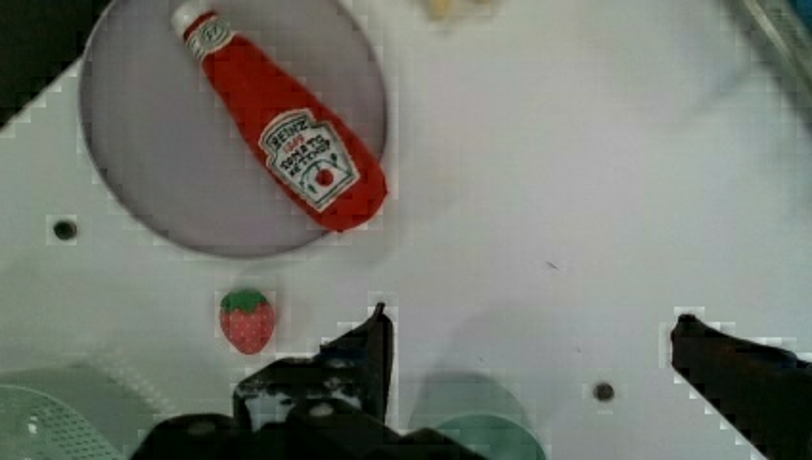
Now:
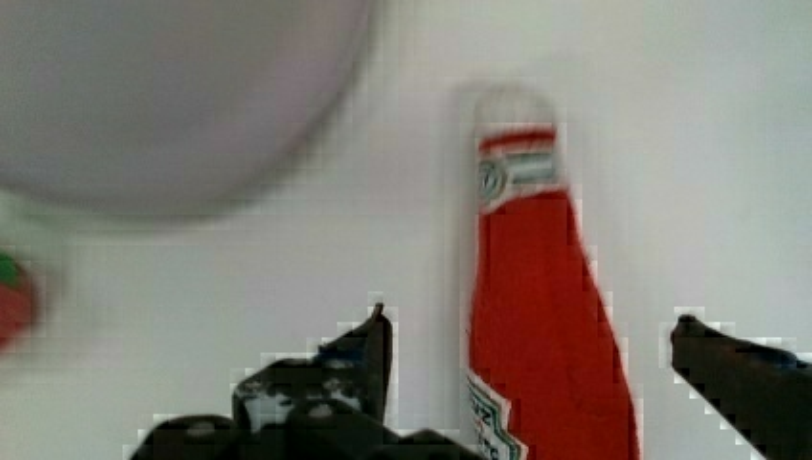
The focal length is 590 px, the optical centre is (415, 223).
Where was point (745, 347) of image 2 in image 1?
on the gripper
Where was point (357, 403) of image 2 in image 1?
on the gripper
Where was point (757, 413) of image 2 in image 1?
on the gripper
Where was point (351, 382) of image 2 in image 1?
on the gripper
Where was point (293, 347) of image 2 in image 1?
hidden
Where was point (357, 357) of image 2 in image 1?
on the gripper
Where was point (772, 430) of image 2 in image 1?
on the gripper
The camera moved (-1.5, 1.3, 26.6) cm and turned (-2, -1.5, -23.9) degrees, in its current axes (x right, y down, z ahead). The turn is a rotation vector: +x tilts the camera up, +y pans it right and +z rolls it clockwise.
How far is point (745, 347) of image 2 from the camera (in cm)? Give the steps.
Same point in image 1: it moves with the camera, so can't triangulate
Estimated depth: about 14.1 cm
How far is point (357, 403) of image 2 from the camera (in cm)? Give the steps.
Same point in image 1: it moves with the camera, so can't triangulate
Estimated depth: about 10.6 cm
